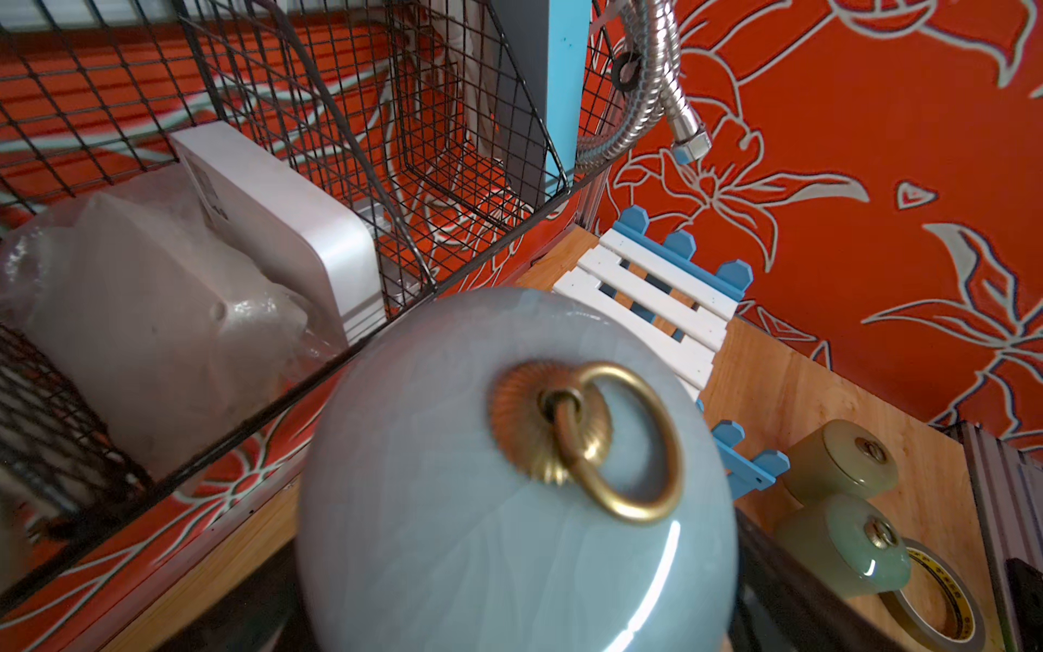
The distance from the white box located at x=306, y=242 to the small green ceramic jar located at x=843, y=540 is 0.50 m.
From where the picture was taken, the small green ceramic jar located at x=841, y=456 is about 0.41 m away.
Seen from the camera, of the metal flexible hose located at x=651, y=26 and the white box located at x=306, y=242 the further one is the metal flexible hose.
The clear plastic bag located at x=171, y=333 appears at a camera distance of 0.12 m.
